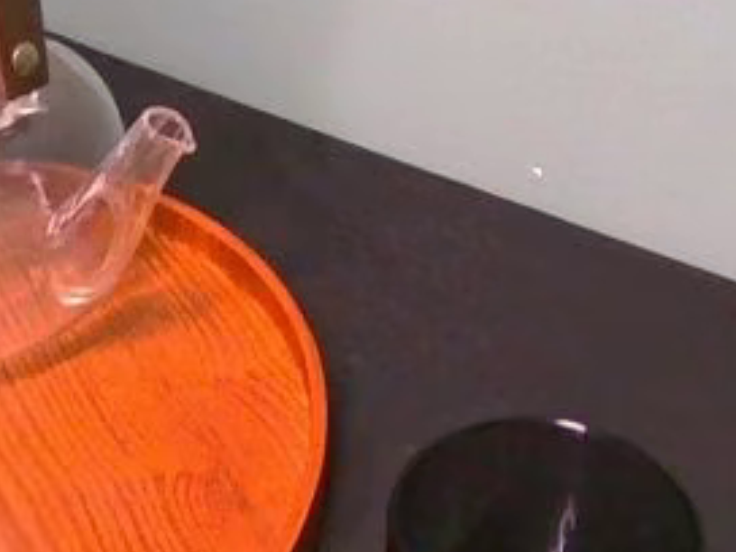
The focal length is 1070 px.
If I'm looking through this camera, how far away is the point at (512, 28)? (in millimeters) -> 438
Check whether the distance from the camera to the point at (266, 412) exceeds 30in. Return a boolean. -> False
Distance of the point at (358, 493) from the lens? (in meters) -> 0.299
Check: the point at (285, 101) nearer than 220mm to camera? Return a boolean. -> False
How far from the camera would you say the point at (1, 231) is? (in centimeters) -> 31.3
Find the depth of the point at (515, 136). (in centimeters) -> 45.7
